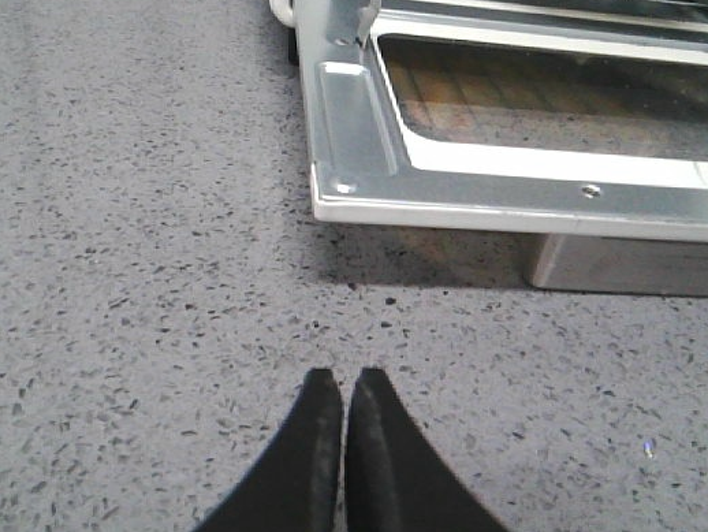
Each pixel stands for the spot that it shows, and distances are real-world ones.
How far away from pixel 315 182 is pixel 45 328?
8.2cm

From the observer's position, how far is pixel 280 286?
205 mm

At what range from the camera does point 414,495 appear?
0.077 m

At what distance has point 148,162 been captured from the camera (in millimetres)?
250

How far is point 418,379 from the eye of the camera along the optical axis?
0.601 ft

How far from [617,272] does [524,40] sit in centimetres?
13.5

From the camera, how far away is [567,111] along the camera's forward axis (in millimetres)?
331

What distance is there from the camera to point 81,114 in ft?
0.890

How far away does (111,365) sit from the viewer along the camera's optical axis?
0.174 meters

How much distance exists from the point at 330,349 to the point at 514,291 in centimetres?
6.7

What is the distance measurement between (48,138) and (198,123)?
5.7 centimetres

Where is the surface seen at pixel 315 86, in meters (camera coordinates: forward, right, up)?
(0.232, -0.014, 0.063)

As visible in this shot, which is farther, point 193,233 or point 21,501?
point 193,233

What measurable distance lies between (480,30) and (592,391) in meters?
0.181

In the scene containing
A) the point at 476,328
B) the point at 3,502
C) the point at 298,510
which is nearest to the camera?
the point at 298,510

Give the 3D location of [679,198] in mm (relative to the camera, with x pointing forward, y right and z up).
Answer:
(210, 101, 21)

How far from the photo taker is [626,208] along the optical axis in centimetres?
20.1

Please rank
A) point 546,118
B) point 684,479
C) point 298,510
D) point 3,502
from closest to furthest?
point 298,510 < point 3,502 < point 684,479 < point 546,118

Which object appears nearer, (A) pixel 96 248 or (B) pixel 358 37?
(A) pixel 96 248

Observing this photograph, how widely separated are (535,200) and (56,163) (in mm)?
167

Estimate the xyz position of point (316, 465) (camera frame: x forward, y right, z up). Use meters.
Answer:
(0.083, -0.005, -0.024)

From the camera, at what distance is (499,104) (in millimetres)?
329

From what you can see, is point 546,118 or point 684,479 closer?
point 684,479
